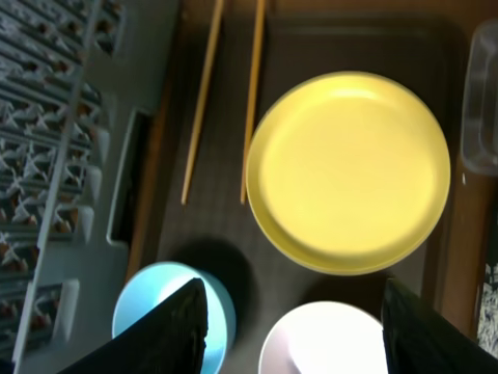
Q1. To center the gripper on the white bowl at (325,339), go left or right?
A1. Right.

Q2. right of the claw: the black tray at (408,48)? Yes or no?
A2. Yes.

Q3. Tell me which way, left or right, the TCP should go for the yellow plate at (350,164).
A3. Right.

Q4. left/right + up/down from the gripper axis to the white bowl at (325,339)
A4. 3.1 cm to the right and 18.2 cm down.

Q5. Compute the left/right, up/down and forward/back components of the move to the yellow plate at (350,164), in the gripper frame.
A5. 5.5 cm to the right, 4.5 cm down and 23.1 cm forward.

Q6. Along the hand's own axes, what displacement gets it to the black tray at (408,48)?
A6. 11.3 cm to the right, 5.7 cm up and 28.2 cm forward.

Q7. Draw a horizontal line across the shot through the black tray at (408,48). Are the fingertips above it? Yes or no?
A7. No.

